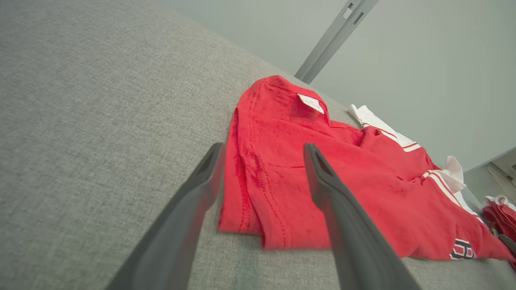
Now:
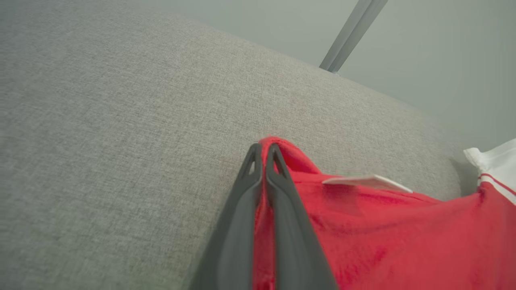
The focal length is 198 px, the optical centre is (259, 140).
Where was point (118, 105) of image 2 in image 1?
[95, 69]
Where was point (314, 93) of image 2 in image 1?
hidden
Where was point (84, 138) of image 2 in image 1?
[57, 91]
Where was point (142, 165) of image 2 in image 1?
[112, 123]
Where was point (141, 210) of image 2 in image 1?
[106, 160]
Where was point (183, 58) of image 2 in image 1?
[164, 41]
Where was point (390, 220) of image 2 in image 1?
hidden
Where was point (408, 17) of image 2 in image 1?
[372, 44]
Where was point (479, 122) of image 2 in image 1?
[426, 145]
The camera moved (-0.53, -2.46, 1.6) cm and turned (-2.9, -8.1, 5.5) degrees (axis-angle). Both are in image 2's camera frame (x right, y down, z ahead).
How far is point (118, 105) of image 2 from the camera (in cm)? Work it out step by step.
Same point in image 1: (95, 69)
Lens distortion: too large to triangulate
Depth by eye ≈ 13.9 cm
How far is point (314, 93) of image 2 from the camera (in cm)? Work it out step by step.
Same point in image 1: hidden, so can't triangulate
Depth by eye ≈ 23.9 cm
